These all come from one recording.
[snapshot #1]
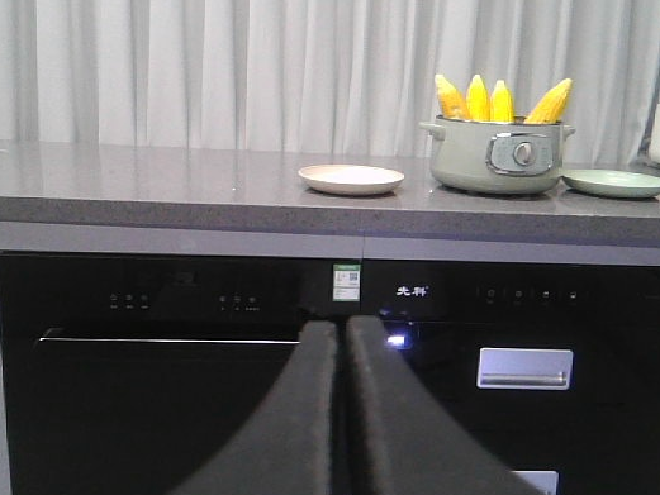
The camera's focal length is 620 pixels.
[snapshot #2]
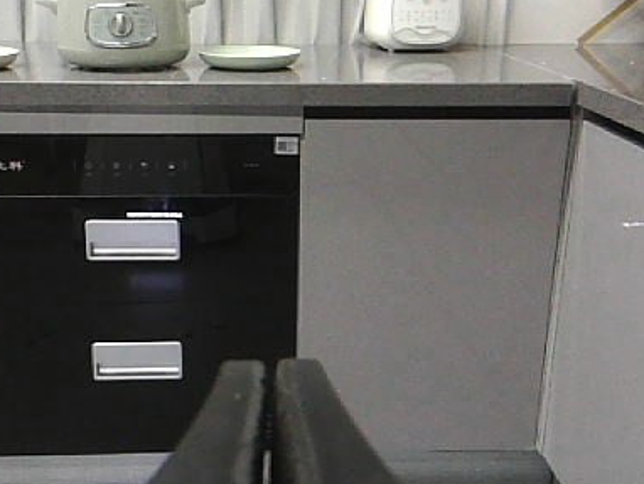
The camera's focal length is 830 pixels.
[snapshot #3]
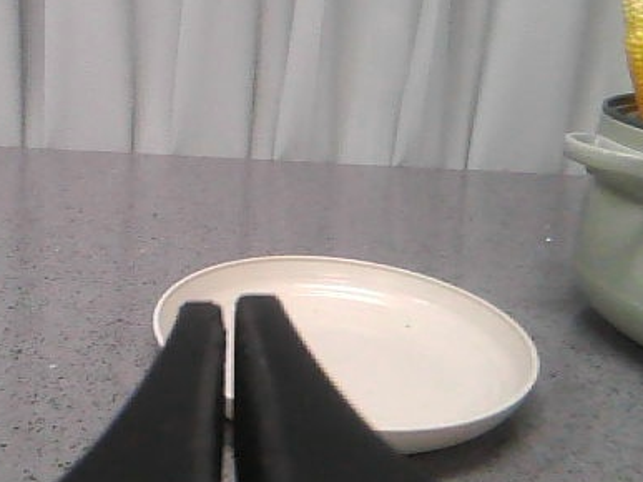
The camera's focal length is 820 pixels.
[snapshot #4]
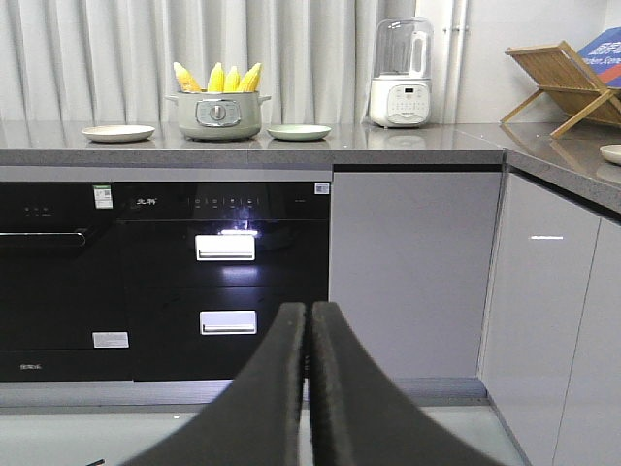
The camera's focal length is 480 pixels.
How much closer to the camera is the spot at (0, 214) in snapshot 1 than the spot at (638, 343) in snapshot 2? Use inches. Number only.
9.5
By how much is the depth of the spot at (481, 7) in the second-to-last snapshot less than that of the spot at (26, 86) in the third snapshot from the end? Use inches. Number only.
17.9
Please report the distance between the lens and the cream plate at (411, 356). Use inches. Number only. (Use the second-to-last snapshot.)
18.1
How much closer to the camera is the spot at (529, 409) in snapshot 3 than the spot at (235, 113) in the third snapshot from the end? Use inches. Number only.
37.6
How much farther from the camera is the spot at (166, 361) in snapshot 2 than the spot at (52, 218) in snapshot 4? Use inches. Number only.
9.1
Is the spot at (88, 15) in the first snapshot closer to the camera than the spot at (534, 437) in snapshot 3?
nope
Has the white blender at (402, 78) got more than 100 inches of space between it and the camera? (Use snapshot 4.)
nope
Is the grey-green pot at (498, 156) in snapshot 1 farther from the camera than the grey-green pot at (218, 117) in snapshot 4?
nope
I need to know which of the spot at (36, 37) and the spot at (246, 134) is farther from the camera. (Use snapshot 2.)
spot at (36, 37)
